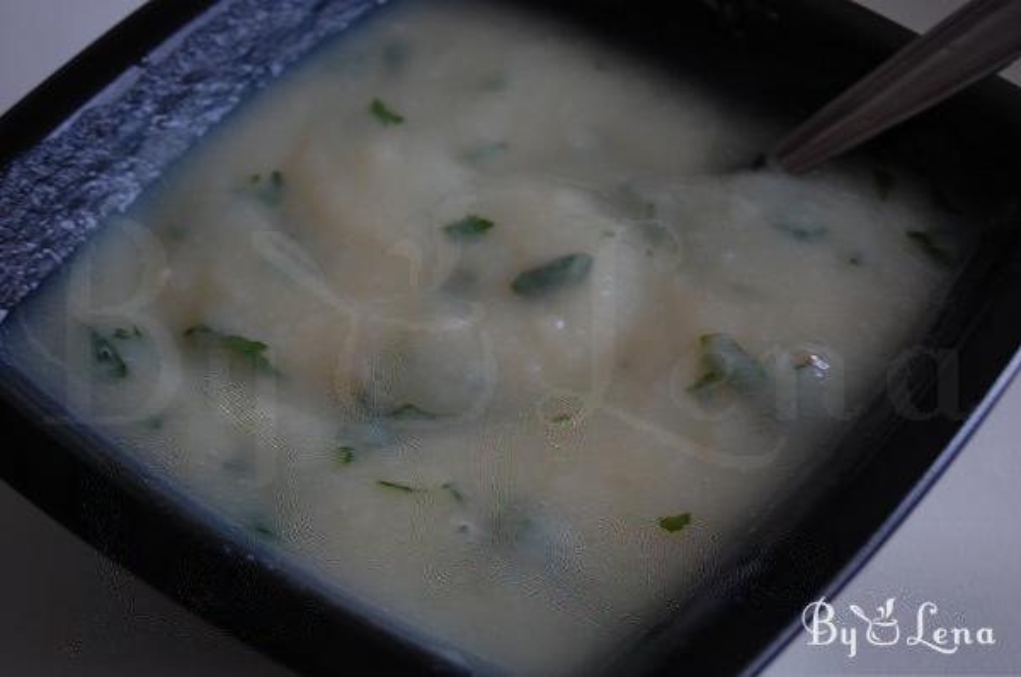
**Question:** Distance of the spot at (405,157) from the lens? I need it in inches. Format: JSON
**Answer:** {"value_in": 13.5}

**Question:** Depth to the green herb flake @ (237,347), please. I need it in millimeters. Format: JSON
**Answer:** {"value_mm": 311}

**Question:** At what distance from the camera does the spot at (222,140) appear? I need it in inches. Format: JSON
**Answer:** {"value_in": 13.7}

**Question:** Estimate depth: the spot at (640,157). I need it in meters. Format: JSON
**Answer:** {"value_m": 0.349}

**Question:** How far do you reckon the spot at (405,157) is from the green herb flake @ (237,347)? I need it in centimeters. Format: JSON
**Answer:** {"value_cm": 5.2}

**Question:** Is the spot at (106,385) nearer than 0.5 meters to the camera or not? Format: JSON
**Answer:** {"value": true}

